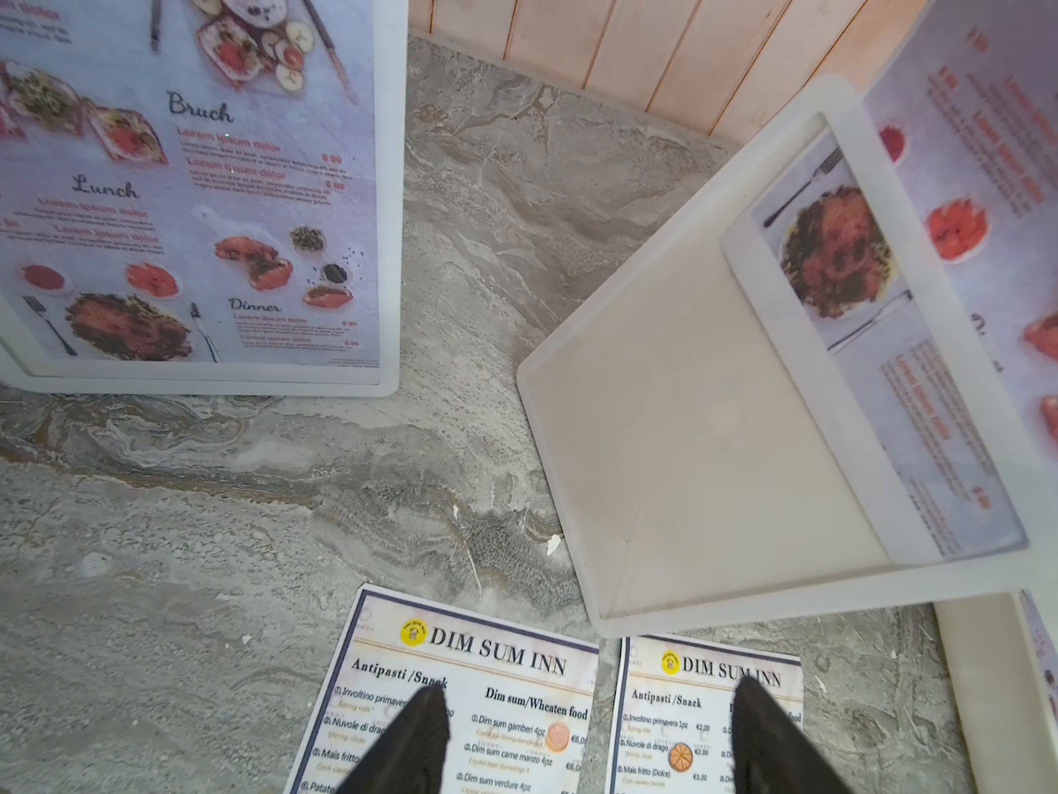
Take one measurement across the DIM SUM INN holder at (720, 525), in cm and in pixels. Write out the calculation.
True size: about 21.1 cm
Edges: (560, 518), (967, 313)
Size in pixels = sqrt((967 - 560)^2 + (518 - 313)^2) = 456 px
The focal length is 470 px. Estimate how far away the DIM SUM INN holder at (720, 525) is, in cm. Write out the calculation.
Depth = focal length * true size / size in pixels = 470 * 21.1 / 456 = 21.7 cm
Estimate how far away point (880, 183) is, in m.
0.152
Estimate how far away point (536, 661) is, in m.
0.266
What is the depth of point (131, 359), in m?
0.216
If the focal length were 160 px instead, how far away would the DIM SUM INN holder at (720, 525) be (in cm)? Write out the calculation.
Depth = focal length * true size / size in pixels = 160 * 21.1 / 456 = 7.4 cm
